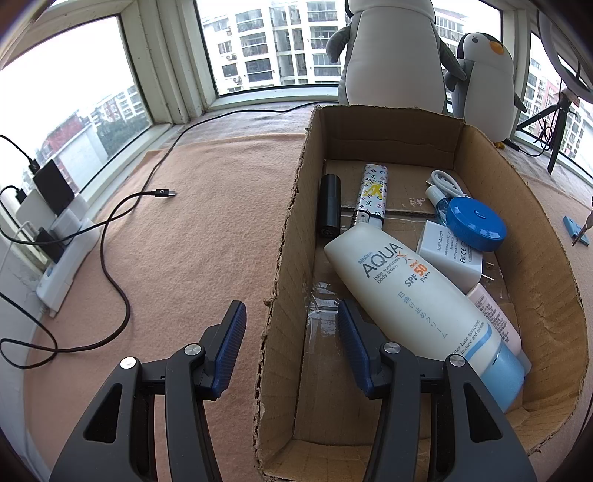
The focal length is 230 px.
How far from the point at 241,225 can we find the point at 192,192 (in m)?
0.088

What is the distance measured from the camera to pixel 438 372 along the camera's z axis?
0.062 meters

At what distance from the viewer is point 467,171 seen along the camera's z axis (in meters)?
0.176

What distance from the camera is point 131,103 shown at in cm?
30.5

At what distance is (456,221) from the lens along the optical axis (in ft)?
0.388

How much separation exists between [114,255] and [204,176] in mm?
138

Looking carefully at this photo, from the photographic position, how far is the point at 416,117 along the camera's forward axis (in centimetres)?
17.5

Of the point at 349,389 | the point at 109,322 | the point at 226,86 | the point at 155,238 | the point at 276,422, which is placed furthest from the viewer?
the point at 226,86

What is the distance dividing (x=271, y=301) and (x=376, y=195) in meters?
0.131

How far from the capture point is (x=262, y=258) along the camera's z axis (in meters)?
0.165

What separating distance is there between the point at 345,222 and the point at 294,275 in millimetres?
87

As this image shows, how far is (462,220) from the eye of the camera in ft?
0.378

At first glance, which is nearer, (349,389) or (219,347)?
(219,347)

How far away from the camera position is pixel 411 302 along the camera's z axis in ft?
0.315

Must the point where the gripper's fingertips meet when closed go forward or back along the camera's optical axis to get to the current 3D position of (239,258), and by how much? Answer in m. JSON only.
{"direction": "forward", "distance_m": 0.037}

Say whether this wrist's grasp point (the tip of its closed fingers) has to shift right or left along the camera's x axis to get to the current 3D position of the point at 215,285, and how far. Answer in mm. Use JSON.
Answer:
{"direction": "left", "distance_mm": 54}

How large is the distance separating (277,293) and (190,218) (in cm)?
16.2

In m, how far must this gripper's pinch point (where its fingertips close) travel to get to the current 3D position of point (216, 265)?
0.070

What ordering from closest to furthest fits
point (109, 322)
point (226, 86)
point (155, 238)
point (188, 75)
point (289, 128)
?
point (109, 322), point (155, 238), point (289, 128), point (188, 75), point (226, 86)

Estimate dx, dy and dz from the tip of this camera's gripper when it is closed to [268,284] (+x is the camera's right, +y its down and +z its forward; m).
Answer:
(-0.016, -0.009, 0.020)

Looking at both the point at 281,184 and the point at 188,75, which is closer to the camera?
the point at 281,184

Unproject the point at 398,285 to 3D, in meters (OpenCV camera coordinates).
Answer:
(0.052, 0.019, 0.103)

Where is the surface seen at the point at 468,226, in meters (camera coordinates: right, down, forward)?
(0.110, -0.013, 0.111)

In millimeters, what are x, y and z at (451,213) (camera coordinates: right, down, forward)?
(105, -22, 123)

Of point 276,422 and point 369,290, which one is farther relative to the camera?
point 369,290

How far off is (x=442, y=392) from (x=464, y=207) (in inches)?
4.85

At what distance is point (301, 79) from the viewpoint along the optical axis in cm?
38.0
